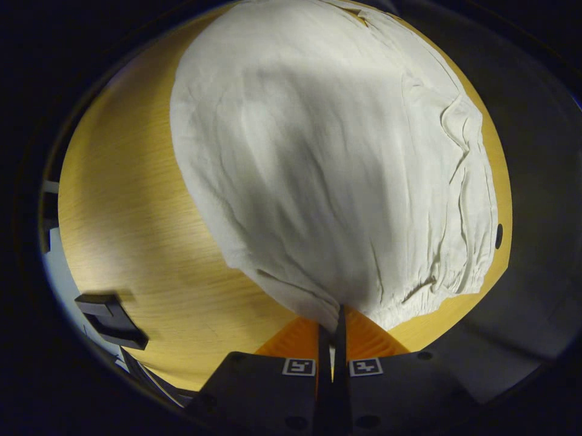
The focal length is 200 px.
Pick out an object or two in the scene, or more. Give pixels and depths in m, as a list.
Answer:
- trousers [324, 169]: 0.129 m

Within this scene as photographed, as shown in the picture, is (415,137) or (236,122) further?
(415,137)

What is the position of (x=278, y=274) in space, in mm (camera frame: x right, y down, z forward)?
(-9, 41, 121)

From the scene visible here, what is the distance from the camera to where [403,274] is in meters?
0.14

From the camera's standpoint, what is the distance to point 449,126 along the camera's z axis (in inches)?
5.98

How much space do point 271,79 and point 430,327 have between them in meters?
0.36

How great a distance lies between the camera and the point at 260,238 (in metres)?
0.12

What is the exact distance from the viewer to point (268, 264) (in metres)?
0.12

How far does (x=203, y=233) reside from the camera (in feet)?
0.40

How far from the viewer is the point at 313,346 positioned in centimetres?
7.9

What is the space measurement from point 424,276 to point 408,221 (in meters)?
0.07

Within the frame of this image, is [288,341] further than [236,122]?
No

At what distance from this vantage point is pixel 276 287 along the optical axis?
0.12m

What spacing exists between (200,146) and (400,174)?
15.5 centimetres

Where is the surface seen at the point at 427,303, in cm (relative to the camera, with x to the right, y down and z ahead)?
(13.8, 10.3, 14.7)

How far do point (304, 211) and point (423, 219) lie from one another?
113 mm

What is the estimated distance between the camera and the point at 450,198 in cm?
15.6

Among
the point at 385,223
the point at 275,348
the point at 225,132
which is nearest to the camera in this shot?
the point at 275,348
